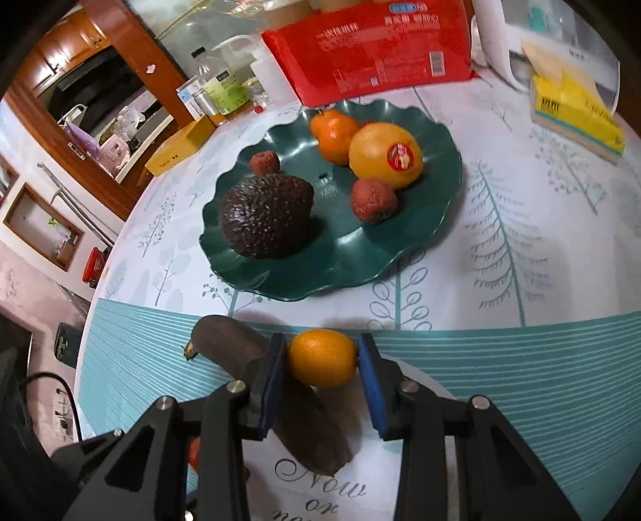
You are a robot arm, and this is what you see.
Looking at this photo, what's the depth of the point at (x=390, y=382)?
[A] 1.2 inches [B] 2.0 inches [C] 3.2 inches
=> [C] 3.2 inches
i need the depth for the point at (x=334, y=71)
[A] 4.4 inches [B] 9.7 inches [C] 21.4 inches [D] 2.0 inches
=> [B] 9.7 inches
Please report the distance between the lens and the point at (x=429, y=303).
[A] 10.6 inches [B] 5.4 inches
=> [B] 5.4 inches
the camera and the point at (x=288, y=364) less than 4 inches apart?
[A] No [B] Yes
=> [A] No
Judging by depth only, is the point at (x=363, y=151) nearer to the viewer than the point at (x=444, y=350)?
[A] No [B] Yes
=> [A] No
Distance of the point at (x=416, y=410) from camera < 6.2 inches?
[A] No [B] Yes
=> [B] Yes
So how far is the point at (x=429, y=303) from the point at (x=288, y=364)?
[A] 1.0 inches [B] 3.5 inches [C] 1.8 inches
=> [B] 3.5 inches
